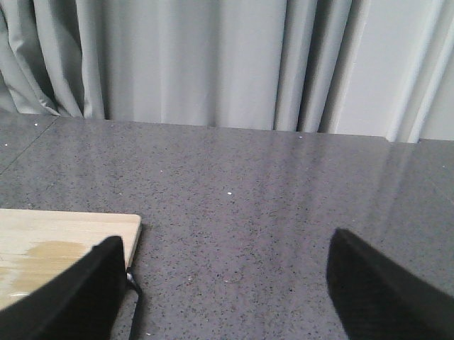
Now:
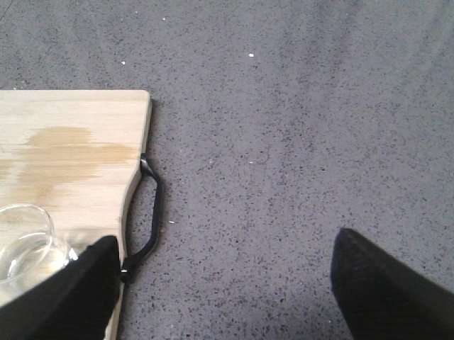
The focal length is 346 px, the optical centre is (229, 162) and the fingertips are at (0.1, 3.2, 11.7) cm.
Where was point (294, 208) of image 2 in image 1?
[265, 325]
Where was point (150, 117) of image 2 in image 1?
[138, 237]
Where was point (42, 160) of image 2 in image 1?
[37, 269]
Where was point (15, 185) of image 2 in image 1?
[7, 289]
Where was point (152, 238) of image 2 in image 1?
out of view
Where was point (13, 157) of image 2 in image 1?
[10, 265]
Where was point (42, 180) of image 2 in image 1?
[34, 287]
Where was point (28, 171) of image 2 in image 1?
[21, 277]
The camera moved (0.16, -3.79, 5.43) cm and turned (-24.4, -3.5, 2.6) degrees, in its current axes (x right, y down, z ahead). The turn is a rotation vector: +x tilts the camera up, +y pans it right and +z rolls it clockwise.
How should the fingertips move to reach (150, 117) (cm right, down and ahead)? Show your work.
In image 1: (138, 237)
Lens distortion: small
Without the rotation = (138, 237) rotated by (24.4, 3.5, -2.6) degrees = (161, 91)
Disparity in y = 91 - 117 = -26 px
Pixels from centre = 91 - 162 = -71 px
Depth = (focal length * move down - pixels from centre * move ahead) / disparity = (346 * (-3.79) - (-71) * 5.43) / (-26) = (-1311.34 - (-385.53)) / (-26) = -925.81 / (-26) = 35.6 cm
Right of the camera = (x - centre x) * depth / focal length = (150 - 229) * 35.6 / 346 = -8.1 cm
Down from the camera = (y - centre y) * depth / focal length = (117 - 162) * 35.6 / 346 = -4.6 cm
Offset = (right, down, depth) - fingertips = (-8.1, -4.6, 35.6) - (0.1, 3.2, 11.7) = (-8.2, -7.8, 23.9) cm
Would the fingertips close on that exact spot? no
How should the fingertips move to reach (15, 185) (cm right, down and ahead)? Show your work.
In image 1: (7, 289)
Lens distortion: small
Without the rotation = (7, 289) rotated by (24.4, 3.5, -2.6) degrees = (51, 143)
Disparity in y = 143 - 185 = -42 px
Pixels from centre = 143 - 162 = -19 px
Depth = (focal length * move down - pixels from centre * move ahead) / disparity = (346 * (-3.79) - (-19) * 5.43) / (-42) = (-1311.34 - (-103.17)) / (-42) = -1208.17 / (-42) = 28.8 cm
Right of the camera ≈ -17.6 cm
Down from the camera ≈ 1.9 cm
Offset = (right, down, depth) - fingertips = (-17.6, 1.9, 28.8) - (0.1, 3.2, 11.7) = (-17.7, -1.3, 17.1) cm
Would the fingertips close on that exact spot? no
